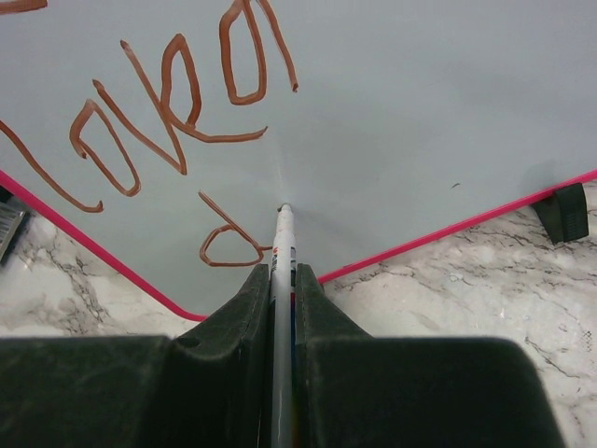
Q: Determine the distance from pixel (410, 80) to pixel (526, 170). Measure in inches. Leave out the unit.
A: 3.5
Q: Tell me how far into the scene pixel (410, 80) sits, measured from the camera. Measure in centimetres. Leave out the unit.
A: 15.2
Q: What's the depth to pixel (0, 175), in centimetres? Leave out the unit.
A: 16.1
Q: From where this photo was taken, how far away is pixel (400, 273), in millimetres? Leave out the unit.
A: 235
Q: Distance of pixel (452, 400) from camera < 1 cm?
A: no
